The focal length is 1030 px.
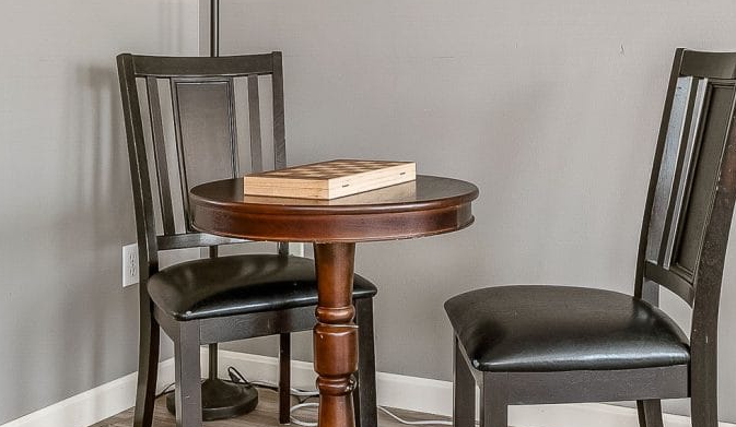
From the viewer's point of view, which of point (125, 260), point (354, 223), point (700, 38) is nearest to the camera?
point (354, 223)

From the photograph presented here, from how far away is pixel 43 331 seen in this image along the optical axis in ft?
8.90

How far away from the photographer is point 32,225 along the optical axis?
2.65 m

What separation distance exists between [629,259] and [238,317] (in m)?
1.02

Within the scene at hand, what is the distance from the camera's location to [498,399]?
1865mm

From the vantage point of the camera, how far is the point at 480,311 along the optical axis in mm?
2057

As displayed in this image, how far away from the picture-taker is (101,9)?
280 centimetres

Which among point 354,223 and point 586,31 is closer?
point 354,223

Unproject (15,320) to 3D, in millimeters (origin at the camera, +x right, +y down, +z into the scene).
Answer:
(-893, 271, 2623)

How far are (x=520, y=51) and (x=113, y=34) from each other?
3.69ft

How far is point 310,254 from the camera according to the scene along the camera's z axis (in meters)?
3.12

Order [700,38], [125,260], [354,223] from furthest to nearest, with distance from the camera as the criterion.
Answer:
[125,260] > [700,38] > [354,223]

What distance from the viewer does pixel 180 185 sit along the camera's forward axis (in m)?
2.71

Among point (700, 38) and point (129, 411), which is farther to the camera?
point (129, 411)

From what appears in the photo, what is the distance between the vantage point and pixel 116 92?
2878 millimetres

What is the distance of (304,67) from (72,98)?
68 cm

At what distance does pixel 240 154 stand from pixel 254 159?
0.89 ft

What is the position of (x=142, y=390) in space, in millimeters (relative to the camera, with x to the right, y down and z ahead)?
(-570, 448, 2624)

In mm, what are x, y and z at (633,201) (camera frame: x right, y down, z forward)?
(674, -31, 2611)

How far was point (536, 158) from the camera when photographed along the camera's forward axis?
2715 millimetres

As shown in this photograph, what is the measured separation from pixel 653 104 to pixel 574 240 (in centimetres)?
41

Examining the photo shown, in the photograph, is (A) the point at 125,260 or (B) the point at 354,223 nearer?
(B) the point at 354,223

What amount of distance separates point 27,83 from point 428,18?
107 cm
